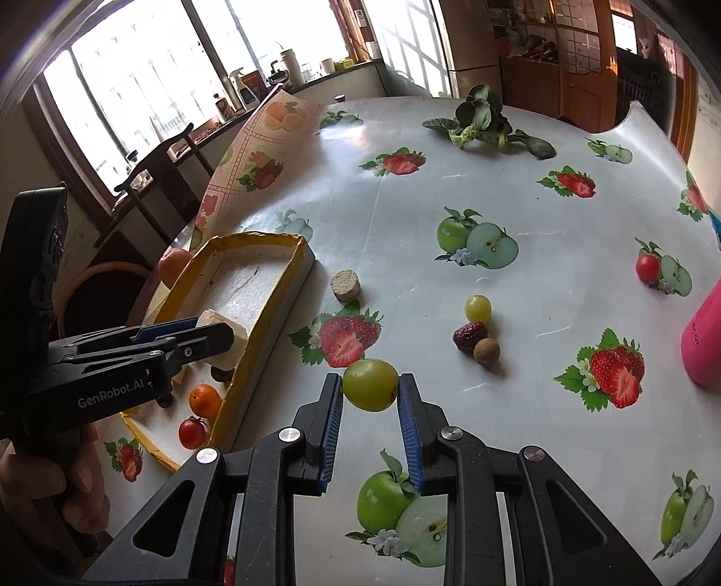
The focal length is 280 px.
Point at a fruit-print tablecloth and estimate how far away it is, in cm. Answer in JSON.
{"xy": [518, 180], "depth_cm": 29.9}
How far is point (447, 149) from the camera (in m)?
0.355
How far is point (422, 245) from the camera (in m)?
0.294
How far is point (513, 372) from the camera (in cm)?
19.6
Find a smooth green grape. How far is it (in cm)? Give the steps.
Pixel: (371, 384)
Opposite edges: (370, 359), (370, 412)
Apparent span = 412 − 359 = 53 px
Actual span ≈ 2.3 cm
Depth = focal length × actual span ÷ apparent span = 280 × 2.3 ÷ 53 = 12.2 cm
